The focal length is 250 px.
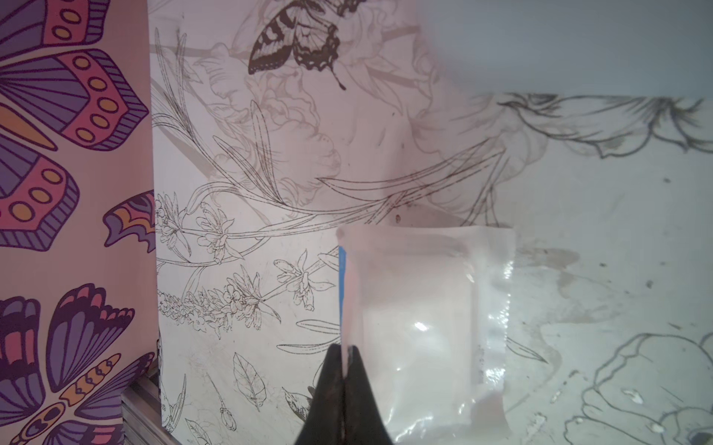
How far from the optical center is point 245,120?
0.164 meters

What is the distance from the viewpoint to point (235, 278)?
195mm

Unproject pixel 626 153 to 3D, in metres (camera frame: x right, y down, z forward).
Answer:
(0.105, -0.023, 0.093)

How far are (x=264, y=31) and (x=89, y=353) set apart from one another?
1.195 feet

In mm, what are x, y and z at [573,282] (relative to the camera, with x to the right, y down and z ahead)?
(98, 26, 106)

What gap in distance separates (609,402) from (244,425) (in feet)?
0.843

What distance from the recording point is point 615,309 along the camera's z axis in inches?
4.03

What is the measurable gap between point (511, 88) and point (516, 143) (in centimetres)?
2.1

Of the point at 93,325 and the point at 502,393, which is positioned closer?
the point at 502,393

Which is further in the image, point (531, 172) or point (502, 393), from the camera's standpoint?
point (502, 393)

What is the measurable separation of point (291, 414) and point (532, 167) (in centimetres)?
22.3

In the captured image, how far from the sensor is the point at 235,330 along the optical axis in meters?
0.206

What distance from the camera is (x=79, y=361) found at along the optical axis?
0.269m

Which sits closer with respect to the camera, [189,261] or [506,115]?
[506,115]

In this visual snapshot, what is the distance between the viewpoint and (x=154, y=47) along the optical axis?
0.187m

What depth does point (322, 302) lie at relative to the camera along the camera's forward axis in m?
0.163

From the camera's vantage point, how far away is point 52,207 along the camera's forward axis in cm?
21.9
